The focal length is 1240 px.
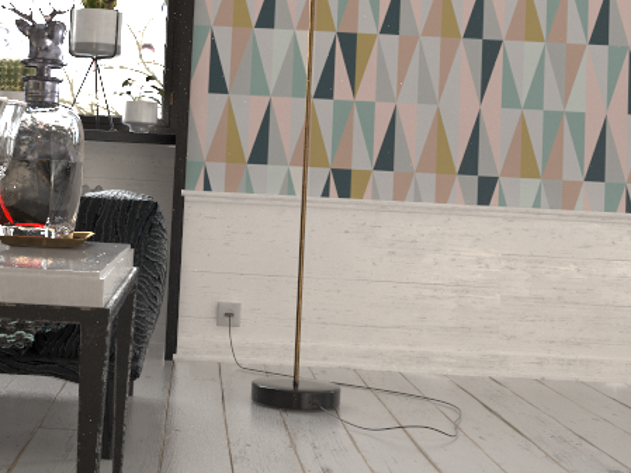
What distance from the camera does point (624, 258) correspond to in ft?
15.1

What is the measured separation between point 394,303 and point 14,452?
1.97m

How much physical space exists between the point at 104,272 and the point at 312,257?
292 cm

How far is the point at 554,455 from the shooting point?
3.24 m

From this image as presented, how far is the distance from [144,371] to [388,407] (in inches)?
33.5

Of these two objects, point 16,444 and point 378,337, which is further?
point 378,337

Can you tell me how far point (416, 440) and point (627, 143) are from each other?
1764 millimetres

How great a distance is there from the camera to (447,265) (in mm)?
4537

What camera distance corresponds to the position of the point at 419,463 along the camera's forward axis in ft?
9.94

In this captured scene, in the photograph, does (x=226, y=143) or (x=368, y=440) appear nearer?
(x=368, y=440)

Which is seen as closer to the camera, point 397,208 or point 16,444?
point 16,444

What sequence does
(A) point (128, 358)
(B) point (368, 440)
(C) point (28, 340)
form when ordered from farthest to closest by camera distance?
1. (B) point (368, 440)
2. (C) point (28, 340)
3. (A) point (128, 358)

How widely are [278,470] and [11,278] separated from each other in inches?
56.7

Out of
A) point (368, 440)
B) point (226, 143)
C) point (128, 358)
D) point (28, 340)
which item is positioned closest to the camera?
point (128, 358)

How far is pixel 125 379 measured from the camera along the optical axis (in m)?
2.20

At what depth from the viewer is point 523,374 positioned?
456 cm

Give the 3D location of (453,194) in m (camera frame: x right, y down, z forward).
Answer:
(0.49, -0.15, 4.54)

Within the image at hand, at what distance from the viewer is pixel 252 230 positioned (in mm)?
4467

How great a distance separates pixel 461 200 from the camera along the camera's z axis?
179 inches

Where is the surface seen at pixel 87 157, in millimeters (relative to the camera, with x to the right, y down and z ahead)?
(-865, -295, 4685)

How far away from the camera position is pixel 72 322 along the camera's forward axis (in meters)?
1.49

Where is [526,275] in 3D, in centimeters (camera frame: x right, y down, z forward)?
(74, 13, 457)

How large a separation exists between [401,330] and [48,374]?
199 cm
